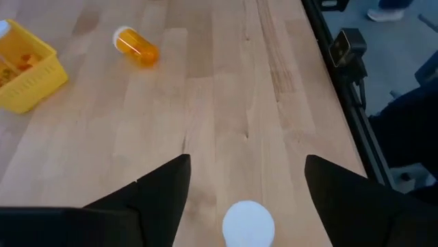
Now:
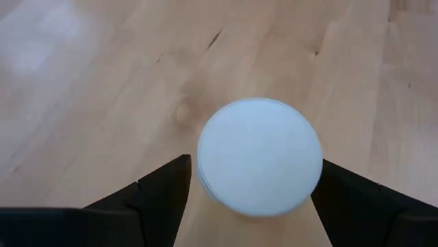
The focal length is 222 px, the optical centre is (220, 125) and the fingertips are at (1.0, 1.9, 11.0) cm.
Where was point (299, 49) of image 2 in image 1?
[237, 137]
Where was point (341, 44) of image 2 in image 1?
[258, 125]
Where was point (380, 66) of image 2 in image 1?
[281, 133]
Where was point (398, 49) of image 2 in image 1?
[287, 119]
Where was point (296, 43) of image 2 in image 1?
[234, 133]
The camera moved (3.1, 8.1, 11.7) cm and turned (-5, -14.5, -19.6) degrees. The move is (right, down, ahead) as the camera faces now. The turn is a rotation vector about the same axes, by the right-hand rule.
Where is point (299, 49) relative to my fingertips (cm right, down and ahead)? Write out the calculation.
In image 1: (237, 137)
Lens distortion: small
Without the rotation = (237, 137) rotated by (5, 14.5, 19.6) degrees = (293, 133)
Parallax in y = 133 − 49 = 84 px
Pixels from centre = 133 − 125 = 8 px
Depth = (focal length × move down − pixels from centre × move ahead) / parallax = (222 × 8.1 − 8 × 11.7) / 84 = (1798.2 − 93.6) / 84 = 1704.6 / 84 = 20.3 cm
Right of the camera = (x − centre x) × depth / focal length = (299 − 220) × 20.3 / 222 = 7.2 cm
Down from the camera = (y − centre y) × depth / focal length = (49 − 125) × 20.3 / 222 = -6.9 cm
From the fingertips = (right, down, depth) − fingertips = (7.2, -6.9, 20.3) − (1.0, 1.9, 11.0) = (6.2, -8.8, 9.3) cm
Between the fingers? no
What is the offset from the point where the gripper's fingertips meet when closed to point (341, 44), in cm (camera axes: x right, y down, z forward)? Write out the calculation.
In image 1: (258, 125)
Lens distortion: small
Without the rotation = (258, 125) rotated by (5, 14.5, 19.6) degrees = (320, 129)
Parallax in y = 129 − 44 = 85 px
Pixels from centre = 129 − 125 = 4 px
Depth = (focal length × move down − pixels from centre × move ahead) / parallax = (222 × 8.1 − 4 × 11.7) / 85 = (1798.2 − 46.8) / 85 = 1751.4 / 85 = 20.6 cm
Right of the camera = (x − centre x) × depth / focal length = (341 − 220) × 20.6 / 222 = 11.2 cm
Down from the camera = (y − centre y) × depth / focal length = (44 − 125) × 20.6 / 222 = -7.5 cm
From the fingertips = (right, down, depth) − fingertips = (11.2, -7.5, 20.6) − (1.0, 1.9, 11.0) = (10.2, -9.4, 9.6) cm
Between the fingers? no
